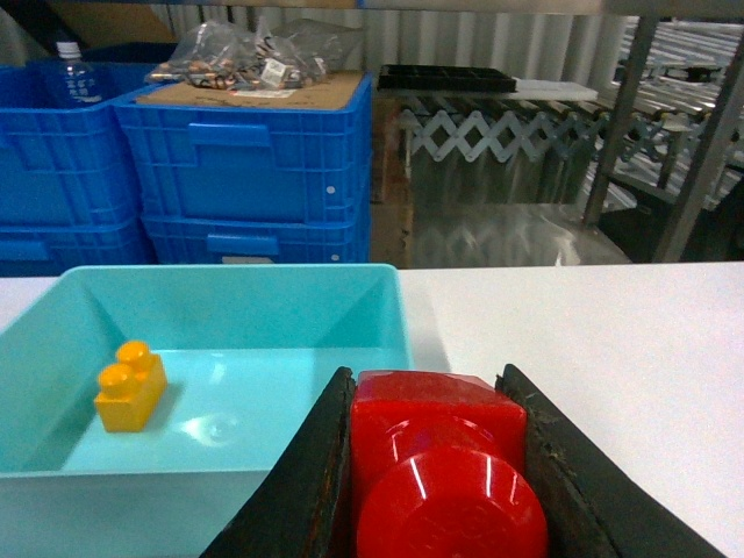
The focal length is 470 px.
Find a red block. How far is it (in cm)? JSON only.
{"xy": [440, 491], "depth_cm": 6.3}
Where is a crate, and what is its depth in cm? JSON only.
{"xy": [262, 165], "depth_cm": 63.2}
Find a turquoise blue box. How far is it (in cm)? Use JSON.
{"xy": [234, 363], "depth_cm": 47.5}
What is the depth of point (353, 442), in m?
0.082
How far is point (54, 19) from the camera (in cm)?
126.8
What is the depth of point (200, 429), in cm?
40.3
